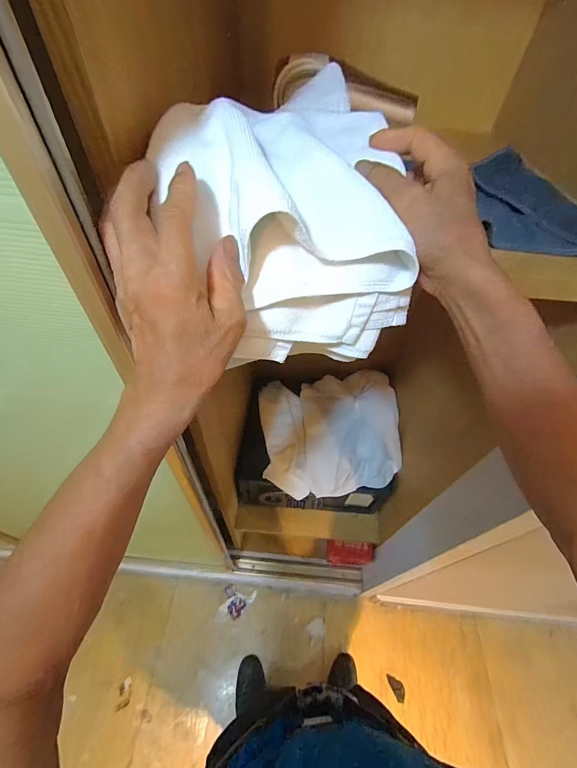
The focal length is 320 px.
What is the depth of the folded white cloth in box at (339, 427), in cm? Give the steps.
Opposite edges: (263, 435), (400, 435)
Real size ≈ 39.6 cm
Apparent size = 400 - 263 = 137 px
Depth = focal length × real size / apparent size = 320 × 39.6 / 137 = 92.5 cm
